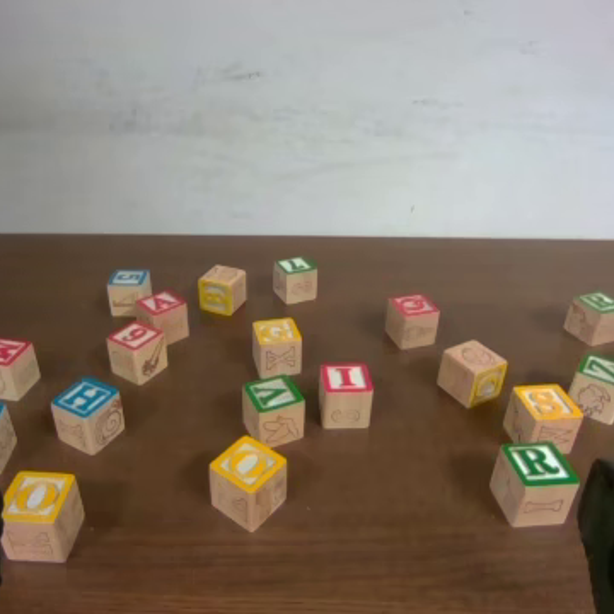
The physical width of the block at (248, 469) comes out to 4 cm.
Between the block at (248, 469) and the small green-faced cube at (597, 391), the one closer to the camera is the block.
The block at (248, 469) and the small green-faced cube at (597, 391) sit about 24 cm from each other.
